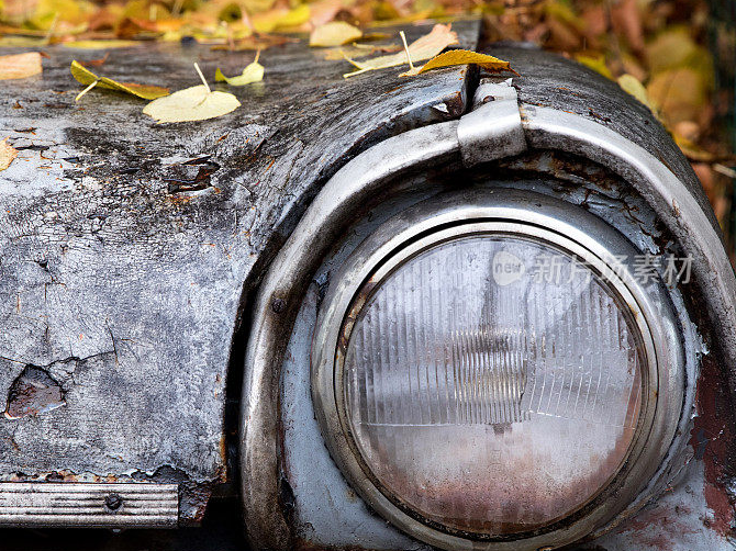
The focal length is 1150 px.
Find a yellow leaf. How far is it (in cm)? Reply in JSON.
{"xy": [415, 51], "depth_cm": 81.2}
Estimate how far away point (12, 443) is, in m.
0.641
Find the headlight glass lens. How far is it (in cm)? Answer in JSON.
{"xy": [492, 383], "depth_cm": 60.6}
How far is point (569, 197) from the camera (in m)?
0.634
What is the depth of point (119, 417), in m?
0.640
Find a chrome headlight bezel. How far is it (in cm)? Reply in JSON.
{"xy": [526, 225], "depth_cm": 61.1}
